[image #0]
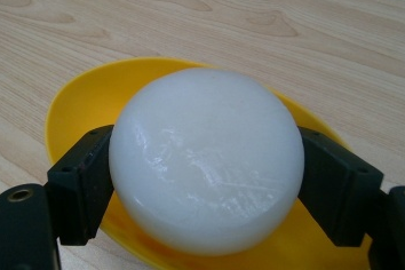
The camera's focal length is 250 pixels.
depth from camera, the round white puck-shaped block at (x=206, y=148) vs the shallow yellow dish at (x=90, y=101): closer
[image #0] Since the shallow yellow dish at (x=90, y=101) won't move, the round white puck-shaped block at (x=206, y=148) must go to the left in the image to meet it.
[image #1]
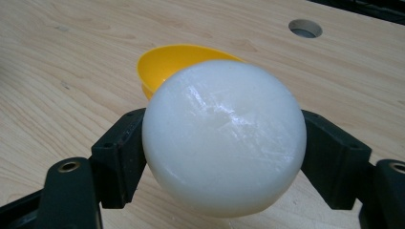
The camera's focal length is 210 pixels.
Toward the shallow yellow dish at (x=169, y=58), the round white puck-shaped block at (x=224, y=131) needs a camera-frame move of 0.040 m left, 0.061 m up and 0.135 m forward.
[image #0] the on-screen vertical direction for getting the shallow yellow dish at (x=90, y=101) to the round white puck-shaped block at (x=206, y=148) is down
